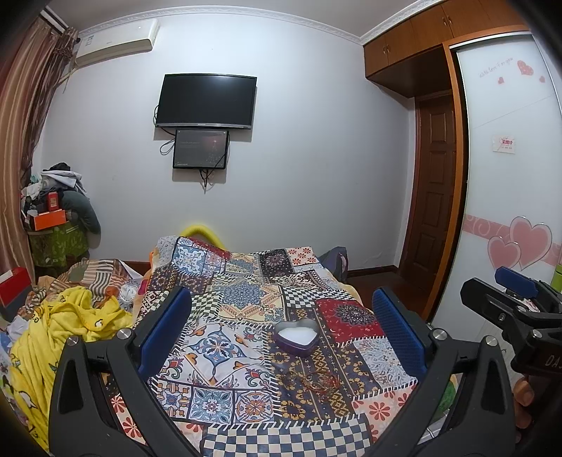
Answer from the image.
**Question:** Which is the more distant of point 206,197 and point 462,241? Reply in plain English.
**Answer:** Point 206,197 is more distant.

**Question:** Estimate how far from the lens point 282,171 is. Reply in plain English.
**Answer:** I'd estimate 1.65 m.

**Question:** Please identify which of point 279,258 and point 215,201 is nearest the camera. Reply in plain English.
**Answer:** Point 279,258, it seems.

